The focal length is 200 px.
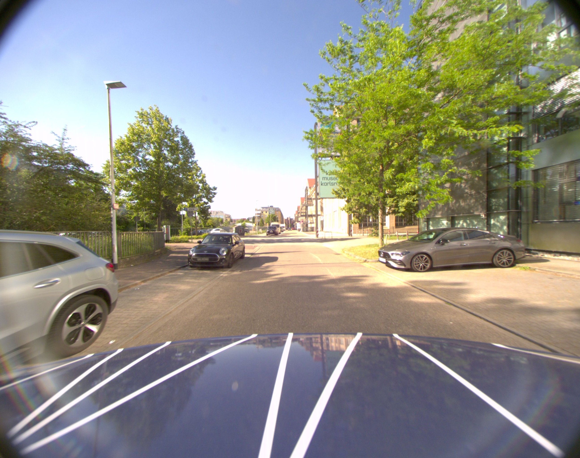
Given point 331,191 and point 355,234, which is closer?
point 331,191

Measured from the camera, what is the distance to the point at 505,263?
6.70 m

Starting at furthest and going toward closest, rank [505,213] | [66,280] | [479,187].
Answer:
[479,187], [505,213], [66,280]

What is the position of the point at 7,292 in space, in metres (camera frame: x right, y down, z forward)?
(-3.19, 0.69, 2.29)

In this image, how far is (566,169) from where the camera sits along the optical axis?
7817 mm

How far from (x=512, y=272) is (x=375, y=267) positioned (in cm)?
412

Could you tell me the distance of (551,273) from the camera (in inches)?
232

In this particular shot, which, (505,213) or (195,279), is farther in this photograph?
(505,213)

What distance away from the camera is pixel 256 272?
797 cm

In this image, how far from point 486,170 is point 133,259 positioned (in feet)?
55.8

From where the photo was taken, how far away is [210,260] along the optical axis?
779 cm

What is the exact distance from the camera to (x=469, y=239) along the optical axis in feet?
22.6

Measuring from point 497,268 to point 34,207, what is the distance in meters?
16.0

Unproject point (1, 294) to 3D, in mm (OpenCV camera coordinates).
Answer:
(-2830, 612, 1988)

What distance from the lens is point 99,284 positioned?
2.95m

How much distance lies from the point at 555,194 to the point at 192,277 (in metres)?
14.6

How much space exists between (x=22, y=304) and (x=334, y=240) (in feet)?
71.9

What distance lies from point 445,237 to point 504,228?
5176mm

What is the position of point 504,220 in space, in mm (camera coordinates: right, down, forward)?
(9889, -514, 9425)

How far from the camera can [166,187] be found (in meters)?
20.5

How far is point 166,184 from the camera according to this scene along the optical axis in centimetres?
2057

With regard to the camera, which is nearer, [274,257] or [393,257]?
[393,257]

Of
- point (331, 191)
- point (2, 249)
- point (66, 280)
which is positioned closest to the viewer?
point (2, 249)
